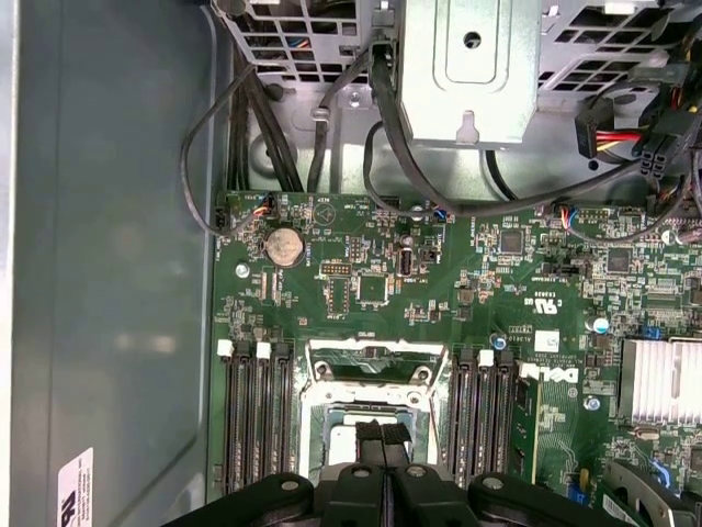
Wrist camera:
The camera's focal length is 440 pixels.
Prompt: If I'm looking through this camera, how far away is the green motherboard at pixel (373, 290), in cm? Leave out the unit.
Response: 23.8

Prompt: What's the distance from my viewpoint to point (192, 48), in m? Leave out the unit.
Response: 0.205

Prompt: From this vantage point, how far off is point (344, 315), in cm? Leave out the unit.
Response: 23.9

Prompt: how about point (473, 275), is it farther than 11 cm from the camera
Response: Yes.

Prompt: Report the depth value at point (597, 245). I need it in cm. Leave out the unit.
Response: 23.3

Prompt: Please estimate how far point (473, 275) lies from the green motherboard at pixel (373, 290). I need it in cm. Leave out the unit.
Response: 5.5

